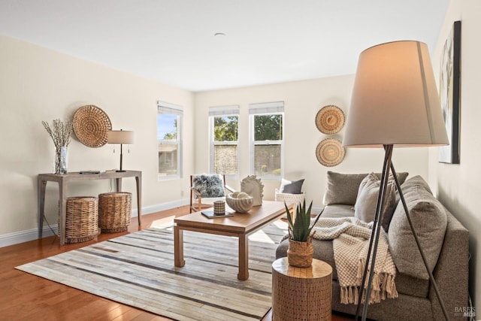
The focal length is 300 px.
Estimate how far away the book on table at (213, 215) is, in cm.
297.5
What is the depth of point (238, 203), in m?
3.068
